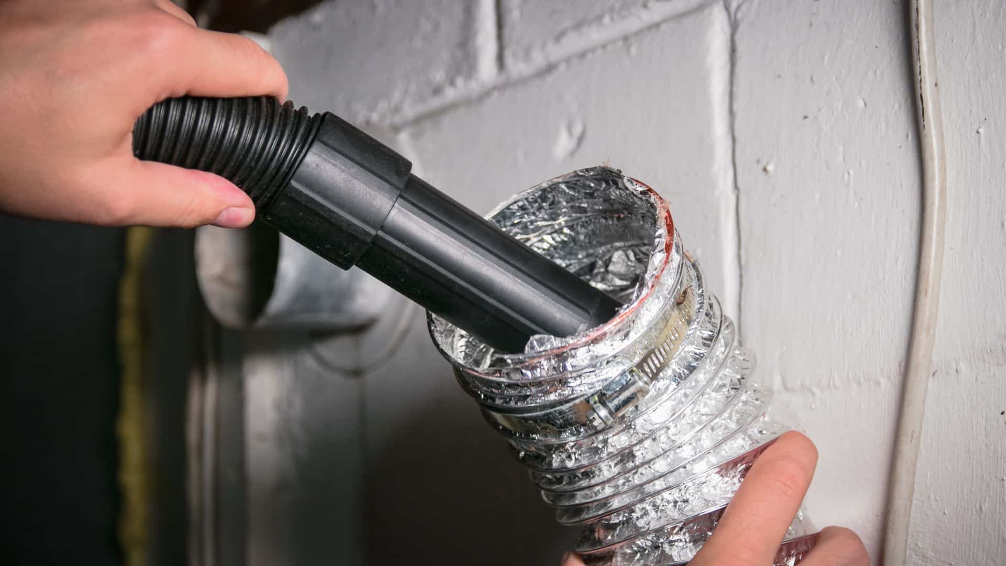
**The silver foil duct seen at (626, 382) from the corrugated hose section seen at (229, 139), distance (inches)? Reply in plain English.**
I get 7.0 inches.

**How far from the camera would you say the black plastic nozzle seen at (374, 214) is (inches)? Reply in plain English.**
Its depth is about 14.6 inches.

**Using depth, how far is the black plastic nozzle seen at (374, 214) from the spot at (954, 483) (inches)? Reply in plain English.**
Best guess: 11.3 inches.

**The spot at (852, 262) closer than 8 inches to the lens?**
no

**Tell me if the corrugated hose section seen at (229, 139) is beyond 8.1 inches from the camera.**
yes

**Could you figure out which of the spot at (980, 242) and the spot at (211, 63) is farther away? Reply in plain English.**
The spot at (980, 242) is the more distant one.

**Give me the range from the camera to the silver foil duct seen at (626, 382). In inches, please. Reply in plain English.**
About 15.2 inches from the camera.

